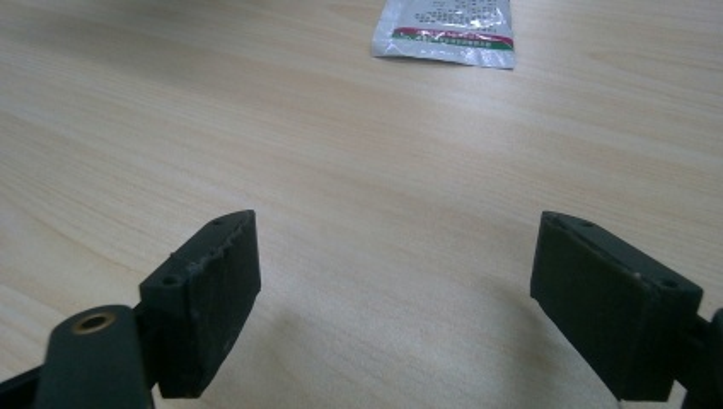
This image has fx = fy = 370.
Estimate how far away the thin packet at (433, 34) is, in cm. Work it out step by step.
Actual size: about 6.9 cm
Edges: (374, 34), (512, 34)
Apparent size = 512 - 374 = 138 px
Depth = focal length * actual size / apparent size = 370 * 6.9 / 138 = 18.5 cm
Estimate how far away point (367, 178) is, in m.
0.140
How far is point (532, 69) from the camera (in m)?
0.176
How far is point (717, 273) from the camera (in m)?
0.113
